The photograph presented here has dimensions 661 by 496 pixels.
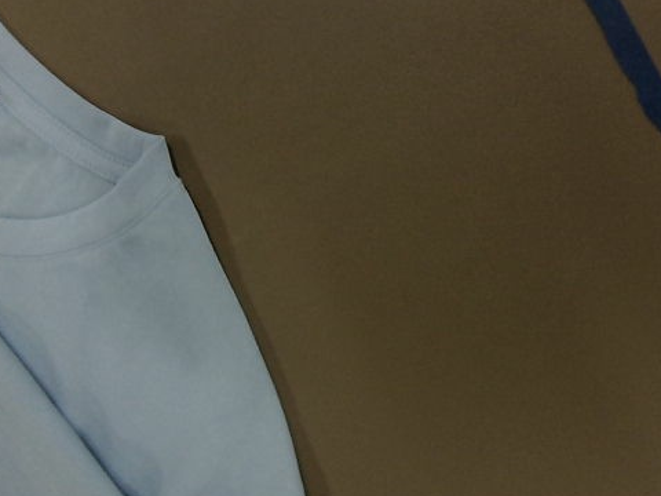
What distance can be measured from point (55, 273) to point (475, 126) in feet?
0.63

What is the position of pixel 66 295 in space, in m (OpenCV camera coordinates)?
(-0.118, 0.021, 0.284)

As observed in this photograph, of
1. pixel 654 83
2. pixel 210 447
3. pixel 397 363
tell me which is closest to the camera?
pixel 654 83

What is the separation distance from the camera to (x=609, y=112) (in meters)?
0.22

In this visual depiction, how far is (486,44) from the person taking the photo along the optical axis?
23.0 cm

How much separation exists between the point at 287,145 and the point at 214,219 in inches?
1.73

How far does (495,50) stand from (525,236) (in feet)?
0.23

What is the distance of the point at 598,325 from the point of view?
23.1 centimetres

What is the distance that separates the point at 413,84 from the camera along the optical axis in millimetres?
238

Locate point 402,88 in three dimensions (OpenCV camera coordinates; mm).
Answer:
(27, -60, 240)

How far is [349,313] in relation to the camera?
0.25 meters

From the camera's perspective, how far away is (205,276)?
26.7 cm

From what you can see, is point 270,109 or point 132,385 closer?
point 270,109

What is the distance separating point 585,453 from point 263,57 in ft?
0.64

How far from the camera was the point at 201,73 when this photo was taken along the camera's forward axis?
0.849 feet

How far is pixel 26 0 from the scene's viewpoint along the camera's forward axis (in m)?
0.27

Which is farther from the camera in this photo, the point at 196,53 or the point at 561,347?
the point at 196,53

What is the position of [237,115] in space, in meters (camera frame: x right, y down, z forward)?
(-0.038, -0.054, 0.257)

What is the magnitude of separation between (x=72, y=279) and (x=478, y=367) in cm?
17.8

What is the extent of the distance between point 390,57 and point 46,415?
22.1 centimetres

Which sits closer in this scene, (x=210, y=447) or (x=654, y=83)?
(x=654, y=83)

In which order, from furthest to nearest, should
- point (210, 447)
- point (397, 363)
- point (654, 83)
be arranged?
point (210, 447)
point (397, 363)
point (654, 83)

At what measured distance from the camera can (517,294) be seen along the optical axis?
0.24m
